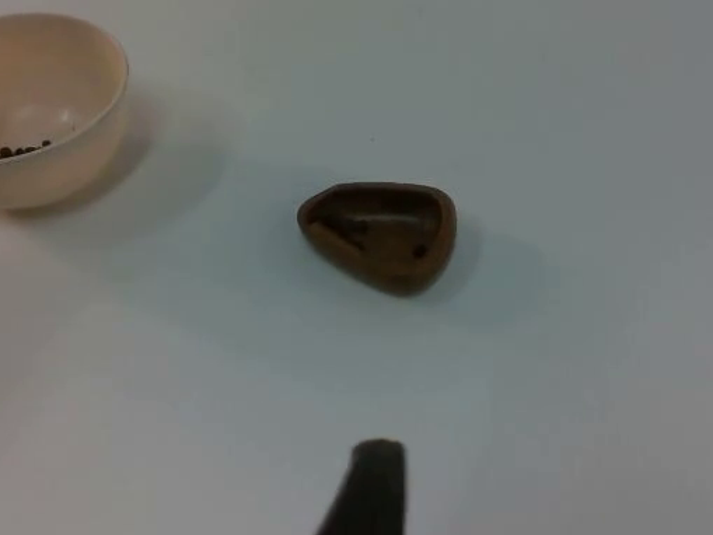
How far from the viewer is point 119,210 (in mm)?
538

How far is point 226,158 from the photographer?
0.568m

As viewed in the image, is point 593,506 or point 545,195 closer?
point 593,506

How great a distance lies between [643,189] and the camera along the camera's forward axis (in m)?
0.539

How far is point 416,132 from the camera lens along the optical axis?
580mm

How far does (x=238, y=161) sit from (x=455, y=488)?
0.266 m

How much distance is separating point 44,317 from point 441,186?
25.1 cm

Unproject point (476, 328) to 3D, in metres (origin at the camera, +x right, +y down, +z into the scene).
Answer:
(0.066, 0.034, 0.470)

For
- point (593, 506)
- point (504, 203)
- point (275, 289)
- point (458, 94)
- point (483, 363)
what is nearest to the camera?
point (593, 506)

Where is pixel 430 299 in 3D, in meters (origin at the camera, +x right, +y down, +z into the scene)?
(0.042, 0.018, 0.485)

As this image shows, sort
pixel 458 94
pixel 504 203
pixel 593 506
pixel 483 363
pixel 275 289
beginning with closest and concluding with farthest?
pixel 593 506 < pixel 483 363 < pixel 275 289 < pixel 504 203 < pixel 458 94

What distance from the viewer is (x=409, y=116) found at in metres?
0.591

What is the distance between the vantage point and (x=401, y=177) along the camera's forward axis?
1.810ft

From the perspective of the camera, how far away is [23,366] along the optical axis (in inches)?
18.19

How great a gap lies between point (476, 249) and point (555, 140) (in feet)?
0.377

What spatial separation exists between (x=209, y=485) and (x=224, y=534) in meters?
0.026

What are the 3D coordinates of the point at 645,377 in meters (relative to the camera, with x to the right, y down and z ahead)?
(0.150, 0.057, 0.448)

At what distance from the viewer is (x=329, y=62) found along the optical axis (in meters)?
0.634

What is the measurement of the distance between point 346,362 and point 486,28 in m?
0.325

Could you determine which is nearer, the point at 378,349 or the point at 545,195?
the point at 378,349

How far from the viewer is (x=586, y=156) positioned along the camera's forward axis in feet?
1.839

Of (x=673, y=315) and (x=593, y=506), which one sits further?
(x=673, y=315)

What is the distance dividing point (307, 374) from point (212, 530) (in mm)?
94
